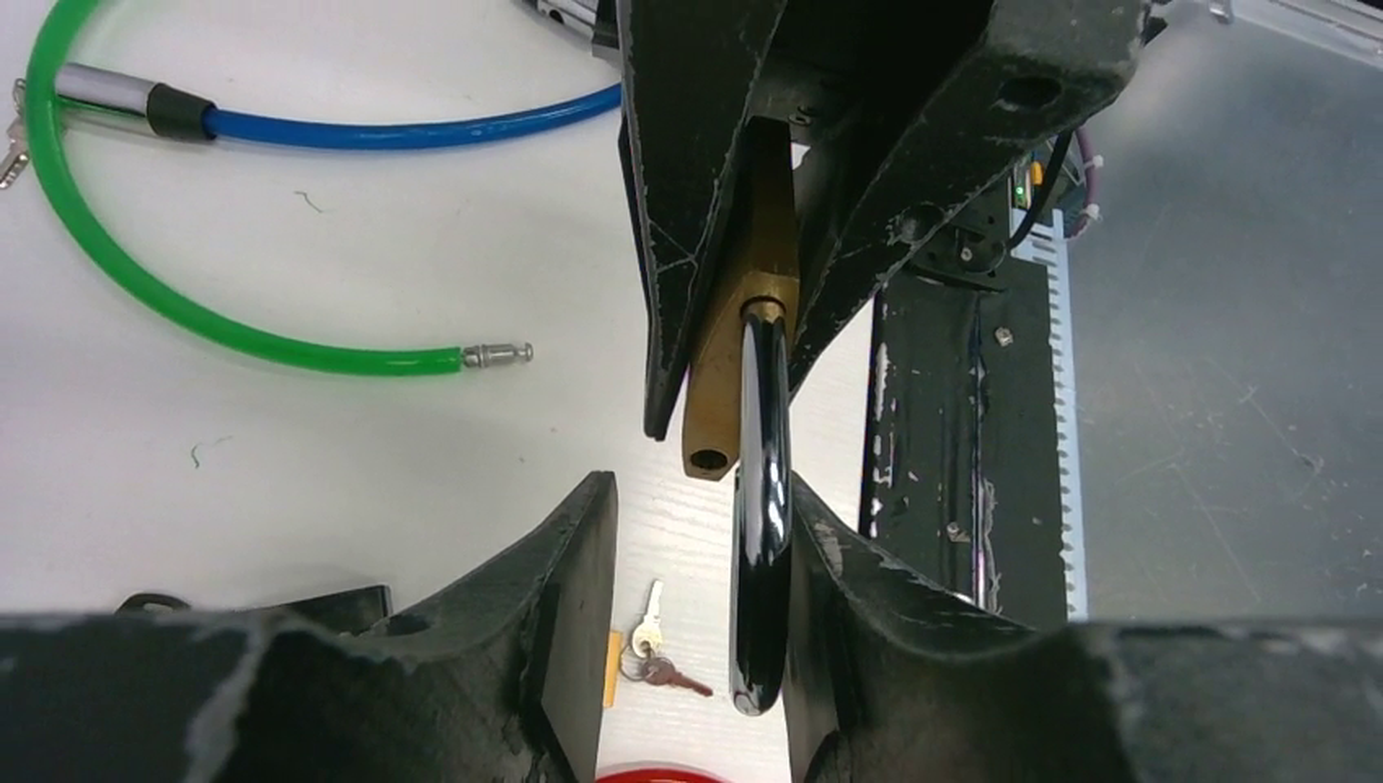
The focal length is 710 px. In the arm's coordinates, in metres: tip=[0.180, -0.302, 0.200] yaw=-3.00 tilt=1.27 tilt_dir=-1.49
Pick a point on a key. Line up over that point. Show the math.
Key: at (659, 672)
Where the gripper would land: (693, 482)
Gap right in the image ≈ 0.022 m (measured parallel to the ground, though from here the point appears left of the landing spot)
Gap up in the image ≈ -0.036 m
Image right, in the arm's axes = (cos(yaw), sin(yaw)) = (cos(-3.00), sin(-3.00)) = (-0.990, -0.141)
Image up, in the arm's axes = (-sin(yaw), cos(yaw)) = (0.141, -0.990)
Move = gap right × image right + gap up × image up = 0.022 × (-0.990, -0.141) + (-0.036) × (0.141, -0.990) = (-0.027, 0.033) m
Target = tip + move = (0.180, -0.302) + (-0.027, 0.033) = (0.153, -0.269) m
Length of the move = √((-0.027)² + 0.033²) = 0.043 m
Lined up already (within 0.02 m)? 0.043 ≥ 0.02, so no
